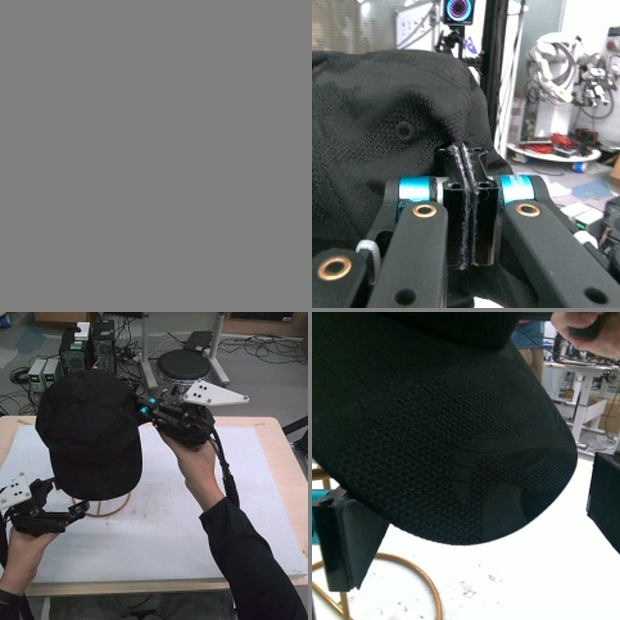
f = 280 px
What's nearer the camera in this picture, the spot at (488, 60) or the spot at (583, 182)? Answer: the spot at (488, 60)
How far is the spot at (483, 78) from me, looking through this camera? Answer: 137 cm
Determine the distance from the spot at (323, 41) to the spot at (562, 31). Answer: 264 cm
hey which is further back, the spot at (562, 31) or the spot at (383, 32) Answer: the spot at (562, 31)
